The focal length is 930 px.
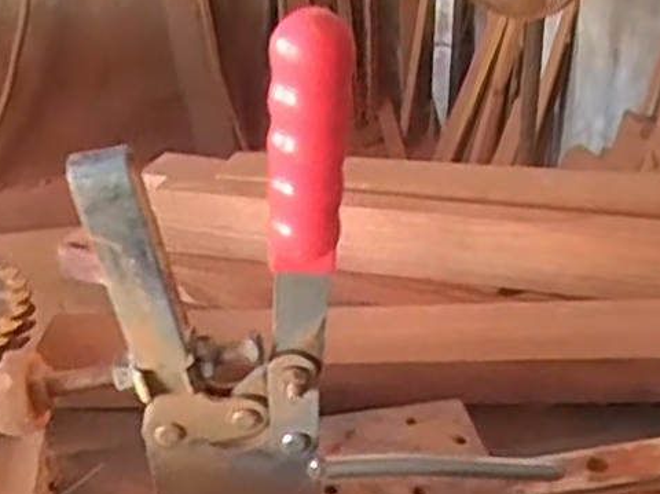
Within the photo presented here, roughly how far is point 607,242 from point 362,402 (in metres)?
0.210

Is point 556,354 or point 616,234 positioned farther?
point 616,234

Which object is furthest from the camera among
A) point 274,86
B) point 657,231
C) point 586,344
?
point 657,231

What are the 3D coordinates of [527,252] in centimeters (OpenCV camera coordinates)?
(14.1, 0.4, 66.4)

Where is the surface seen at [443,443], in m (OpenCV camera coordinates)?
(0.059, 0.102, 0.479)

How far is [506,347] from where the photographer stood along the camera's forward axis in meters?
0.552

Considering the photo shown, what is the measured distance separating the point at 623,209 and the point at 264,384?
41.1 cm

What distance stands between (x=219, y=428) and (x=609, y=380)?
0.271 m

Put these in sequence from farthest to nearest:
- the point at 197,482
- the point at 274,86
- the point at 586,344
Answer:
1. the point at 586,344
2. the point at 197,482
3. the point at 274,86

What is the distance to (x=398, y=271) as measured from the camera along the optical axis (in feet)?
2.297

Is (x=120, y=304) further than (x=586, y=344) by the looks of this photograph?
No

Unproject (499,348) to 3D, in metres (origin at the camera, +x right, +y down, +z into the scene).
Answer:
(0.101, 0.061, 0.553)

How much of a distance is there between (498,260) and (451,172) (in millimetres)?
91

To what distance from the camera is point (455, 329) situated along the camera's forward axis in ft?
1.857

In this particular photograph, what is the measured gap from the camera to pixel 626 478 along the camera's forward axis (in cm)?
48.2

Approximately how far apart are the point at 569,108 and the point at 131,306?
2.696m

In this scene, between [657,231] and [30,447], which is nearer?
[30,447]

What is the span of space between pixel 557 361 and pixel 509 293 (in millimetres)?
137

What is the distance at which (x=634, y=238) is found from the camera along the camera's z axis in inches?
25.10

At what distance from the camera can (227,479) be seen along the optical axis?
395 millimetres

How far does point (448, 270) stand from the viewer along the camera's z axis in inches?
26.90

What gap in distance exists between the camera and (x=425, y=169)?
0.725 m

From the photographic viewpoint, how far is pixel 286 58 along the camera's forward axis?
0.300 m
